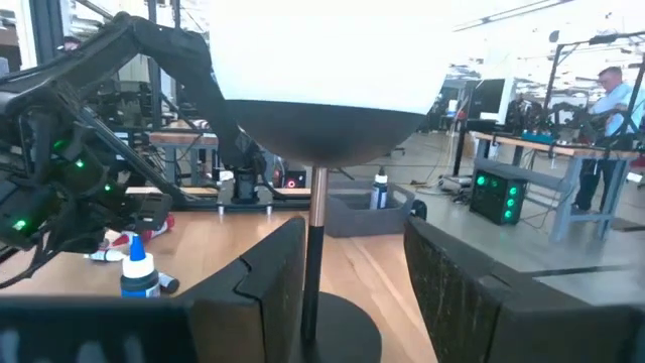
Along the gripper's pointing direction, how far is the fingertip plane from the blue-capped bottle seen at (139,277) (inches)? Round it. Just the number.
7
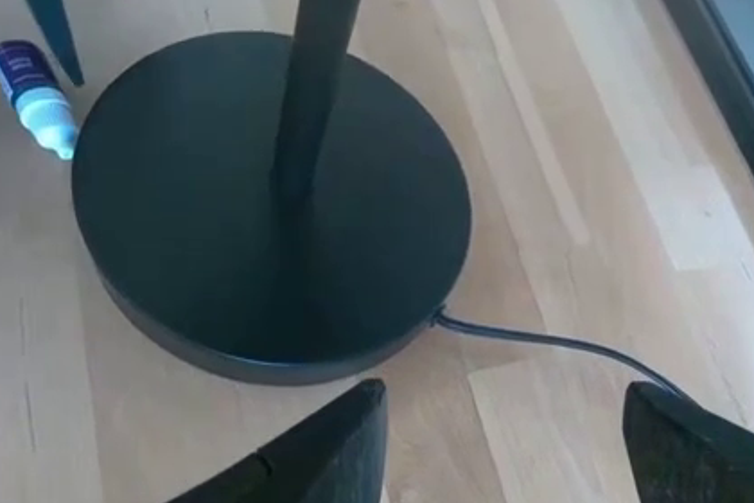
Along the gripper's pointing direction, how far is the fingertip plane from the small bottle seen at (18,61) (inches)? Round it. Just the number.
6
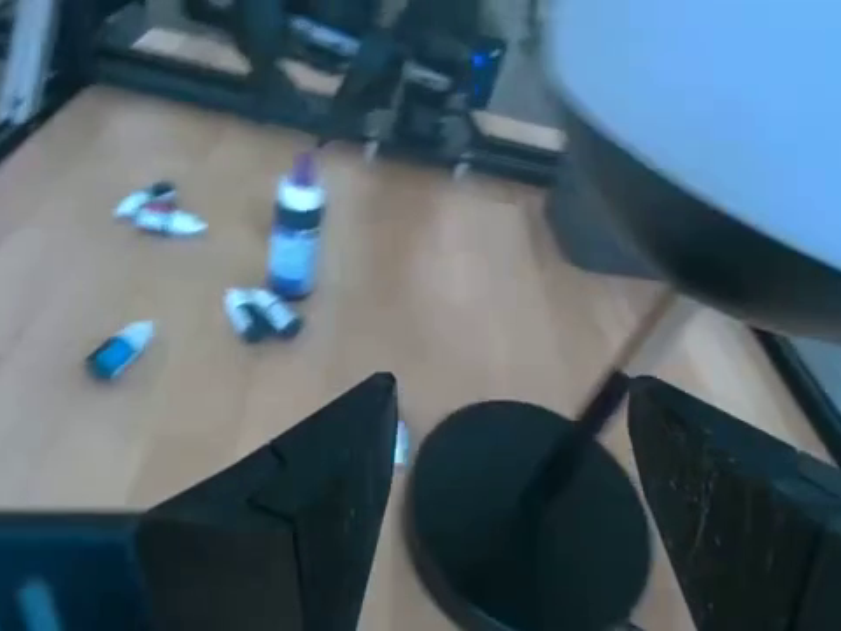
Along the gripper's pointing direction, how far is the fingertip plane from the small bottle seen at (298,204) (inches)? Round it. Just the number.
11
